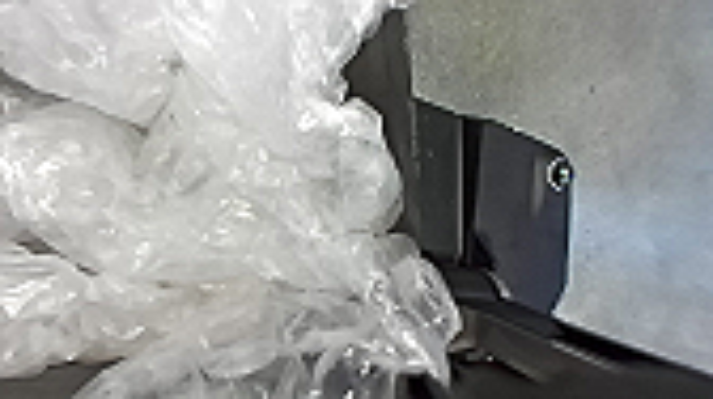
1. Which one is deeper in the image, point column 485, row 167 or the jointed bar seen at column 541, row 350?
point column 485, row 167
2. What distance is there between point column 664, row 167 and the jointed bar seen at column 541, row 350?
1434 mm
3. What's the distance from my viewpoint to point column 545, row 112?
1075 mm
4. Which is nearer to us in this shot, point column 545, row 188 or point column 664, row 167?
point column 545, row 188
5. Could you check if point column 647, row 269 is closer to the camera than 2000 mm? (Y/N)
Y
6. From where this photo was taken, how far away is point column 647, row 320?
1322 mm
7. Estimate the true distance between point column 485, row 167 and point column 545, row 188.
138 mm
